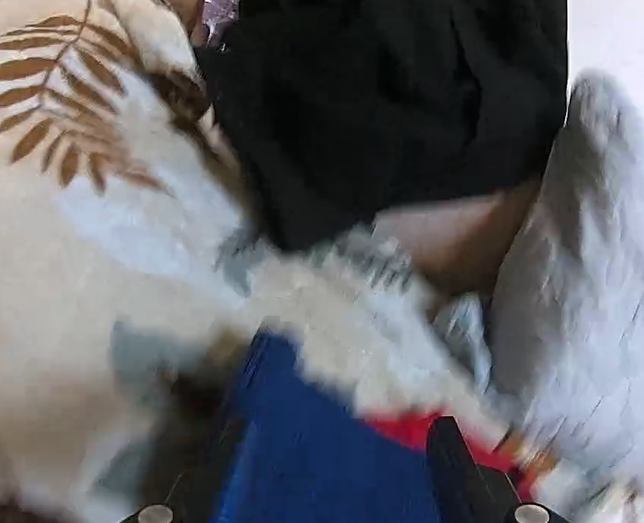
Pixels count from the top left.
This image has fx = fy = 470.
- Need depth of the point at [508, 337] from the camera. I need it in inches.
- 15.1 in
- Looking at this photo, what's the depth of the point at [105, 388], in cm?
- 17.8 cm
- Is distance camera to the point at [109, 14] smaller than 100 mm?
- No
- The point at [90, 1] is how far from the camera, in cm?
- 27.0 cm
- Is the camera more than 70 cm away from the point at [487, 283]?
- No
